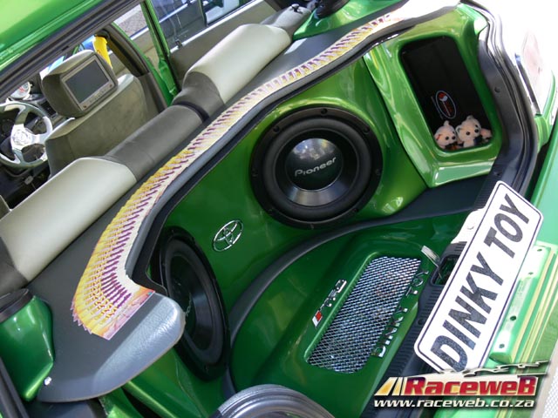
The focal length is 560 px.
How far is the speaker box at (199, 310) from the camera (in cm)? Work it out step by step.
Edges: (168, 229), (217, 377)
Real span ≈ 31.7 cm
Span in the image = √((217 − 168)² + (377 − 229)²) = 156 px
Depth = focal length × real span ÷ span in the image = 560 × 31.7 ÷ 156 = 113.8 cm
